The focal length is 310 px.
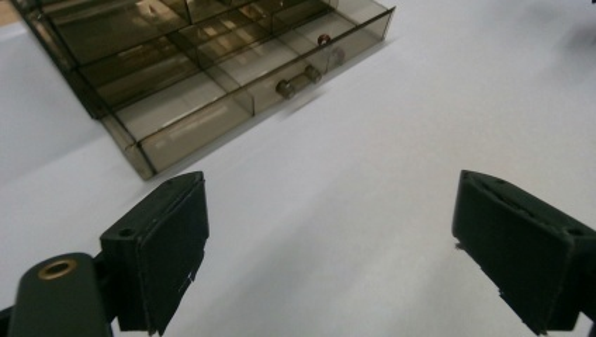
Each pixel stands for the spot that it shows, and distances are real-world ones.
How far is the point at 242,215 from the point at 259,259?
0.086ft

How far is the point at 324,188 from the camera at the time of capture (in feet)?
0.588

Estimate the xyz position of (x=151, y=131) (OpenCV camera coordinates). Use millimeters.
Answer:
(-94, -24, 195)

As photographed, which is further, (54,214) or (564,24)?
(564,24)

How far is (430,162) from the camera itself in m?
0.196

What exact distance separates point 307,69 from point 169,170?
0.370 feet

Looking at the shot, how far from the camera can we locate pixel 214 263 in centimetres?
15.0

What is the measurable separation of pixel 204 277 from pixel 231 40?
0.574ft

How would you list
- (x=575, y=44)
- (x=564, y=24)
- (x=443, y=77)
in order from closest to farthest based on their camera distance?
(x=443, y=77) < (x=575, y=44) < (x=564, y=24)

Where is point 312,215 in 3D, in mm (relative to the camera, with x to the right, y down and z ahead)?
(8, 26, 169)

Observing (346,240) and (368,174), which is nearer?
(346,240)

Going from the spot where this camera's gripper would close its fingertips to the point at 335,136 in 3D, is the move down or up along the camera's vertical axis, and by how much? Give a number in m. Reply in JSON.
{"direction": "up", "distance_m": 0.029}

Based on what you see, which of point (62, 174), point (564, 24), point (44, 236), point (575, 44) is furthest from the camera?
point (564, 24)

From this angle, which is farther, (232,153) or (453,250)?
(232,153)

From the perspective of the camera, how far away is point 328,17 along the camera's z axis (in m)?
0.289

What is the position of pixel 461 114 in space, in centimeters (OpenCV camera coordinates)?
(12.1, -4.0, 22.4)

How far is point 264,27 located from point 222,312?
8.41 inches

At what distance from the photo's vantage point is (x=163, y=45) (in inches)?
7.86

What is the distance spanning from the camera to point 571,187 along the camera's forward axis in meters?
0.190

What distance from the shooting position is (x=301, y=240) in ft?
0.524

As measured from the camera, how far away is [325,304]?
5.60 inches

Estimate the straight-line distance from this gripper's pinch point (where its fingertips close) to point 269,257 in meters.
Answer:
0.060

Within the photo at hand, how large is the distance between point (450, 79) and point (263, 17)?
0.159 meters

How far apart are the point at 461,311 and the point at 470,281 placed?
16 mm

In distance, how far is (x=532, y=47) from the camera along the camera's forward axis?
284 mm

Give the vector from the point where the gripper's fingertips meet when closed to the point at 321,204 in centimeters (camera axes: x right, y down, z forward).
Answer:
(0.3, 1.3, 5.9)

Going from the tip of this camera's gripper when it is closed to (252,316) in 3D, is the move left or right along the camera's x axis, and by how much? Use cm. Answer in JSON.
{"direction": "left", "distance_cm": 3.0}
